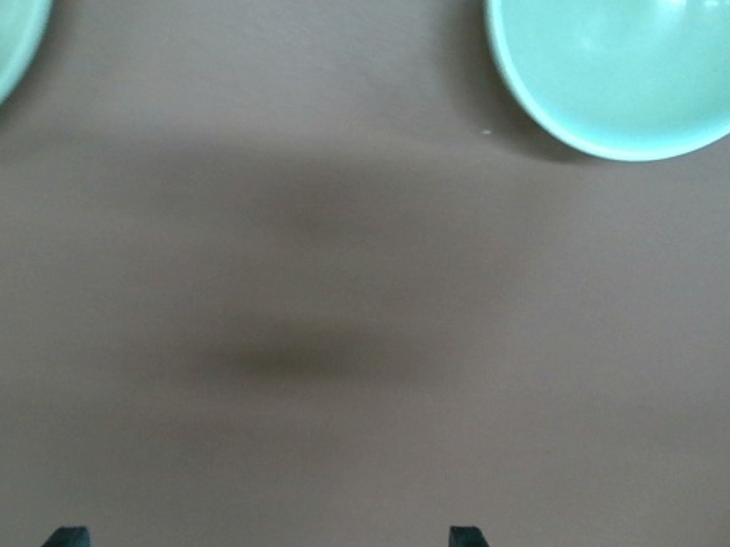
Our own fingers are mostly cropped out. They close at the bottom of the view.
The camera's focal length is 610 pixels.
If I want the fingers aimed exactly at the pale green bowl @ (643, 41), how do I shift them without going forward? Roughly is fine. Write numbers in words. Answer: right sixteen centimetres / up seventeen centimetres
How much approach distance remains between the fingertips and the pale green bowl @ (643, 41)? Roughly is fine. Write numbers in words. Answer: twelve centimetres
